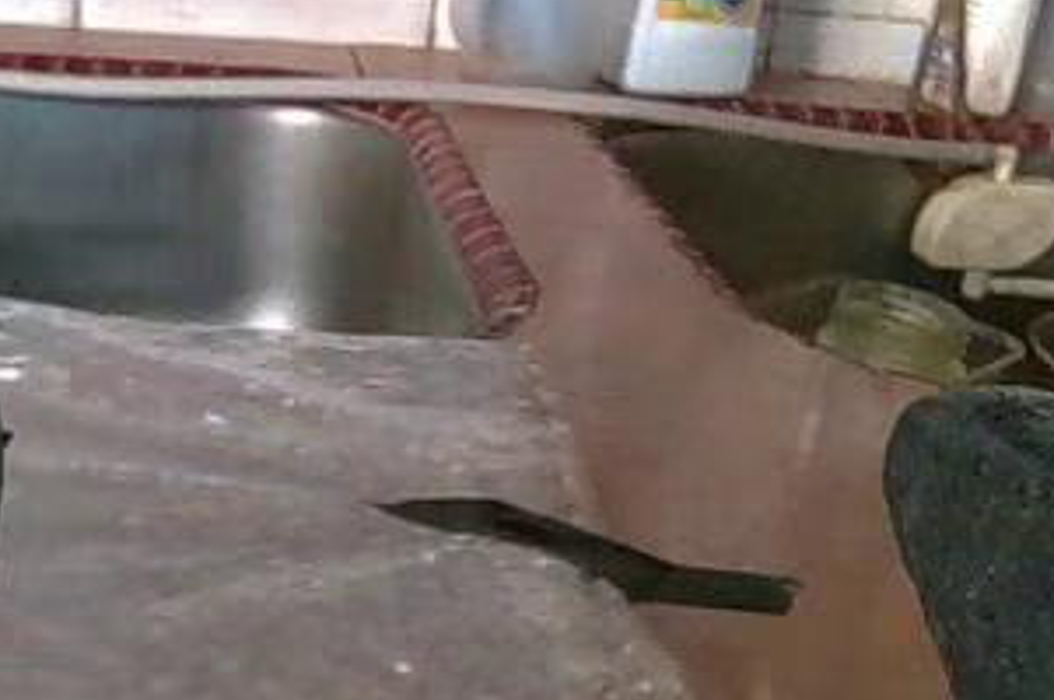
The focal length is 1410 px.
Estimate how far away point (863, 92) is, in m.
0.76
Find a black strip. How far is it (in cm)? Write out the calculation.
Location: (586, 551)
Edges: (384, 504), (791, 610)
Span in the image = √((791 - 384)² + (610 - 504)²) = 421 px
Real span ≈ 9.2 cm
Depth = focal length × real span / span in the image = 1410 × 9.2 / 421 = 30.8 cm
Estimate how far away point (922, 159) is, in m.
0.72
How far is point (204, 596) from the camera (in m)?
0.27
